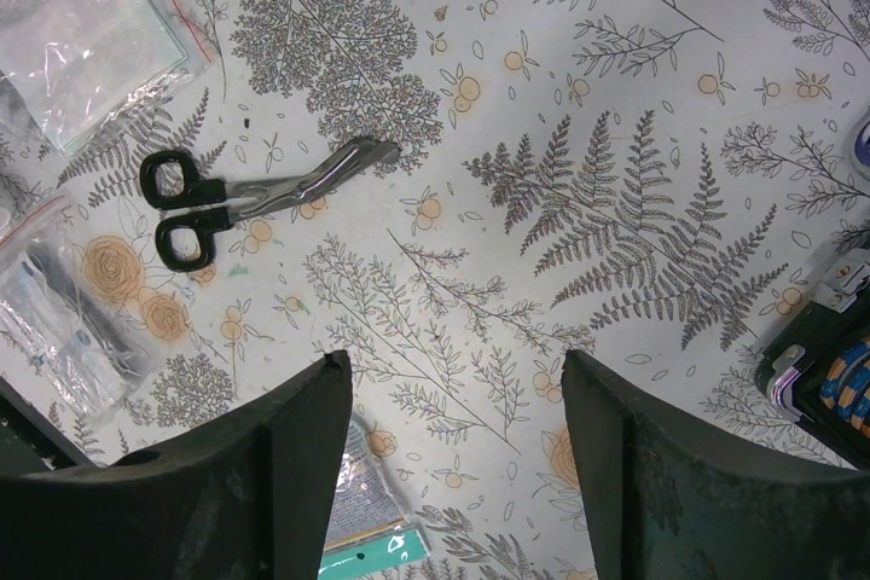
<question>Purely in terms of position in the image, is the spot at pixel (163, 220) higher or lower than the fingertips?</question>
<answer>Higher.</answer>
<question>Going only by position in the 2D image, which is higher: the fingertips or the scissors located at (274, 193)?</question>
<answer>The scissors located at (274, 193).</answer>
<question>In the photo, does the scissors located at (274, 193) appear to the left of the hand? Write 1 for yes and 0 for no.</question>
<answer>1</answer>
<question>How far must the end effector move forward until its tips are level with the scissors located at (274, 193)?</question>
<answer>5.3 inches.</answer>
